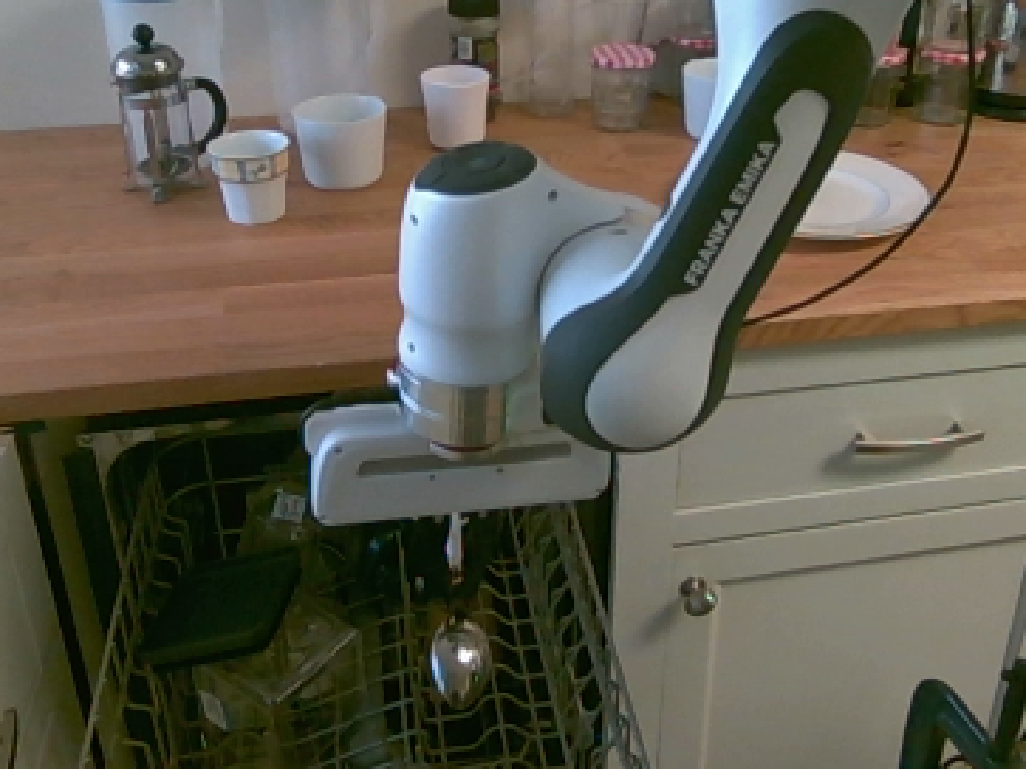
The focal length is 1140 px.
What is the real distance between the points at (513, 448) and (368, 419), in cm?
9.8
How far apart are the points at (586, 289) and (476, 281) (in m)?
0.067
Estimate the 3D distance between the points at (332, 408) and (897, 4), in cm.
41.0
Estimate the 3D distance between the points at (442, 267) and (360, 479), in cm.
17.2
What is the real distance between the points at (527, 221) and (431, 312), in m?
0.080
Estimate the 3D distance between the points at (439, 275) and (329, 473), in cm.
16.6
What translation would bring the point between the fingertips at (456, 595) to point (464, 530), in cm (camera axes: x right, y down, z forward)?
0.8, -5.8, -4.1
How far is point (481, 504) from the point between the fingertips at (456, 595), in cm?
10.3
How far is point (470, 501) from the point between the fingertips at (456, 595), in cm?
10.6
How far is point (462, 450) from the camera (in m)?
0.724
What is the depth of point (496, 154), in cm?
67.4
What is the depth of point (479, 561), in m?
0.800
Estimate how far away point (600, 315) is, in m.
0.590
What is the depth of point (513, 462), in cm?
75.5
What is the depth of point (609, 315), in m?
0.587
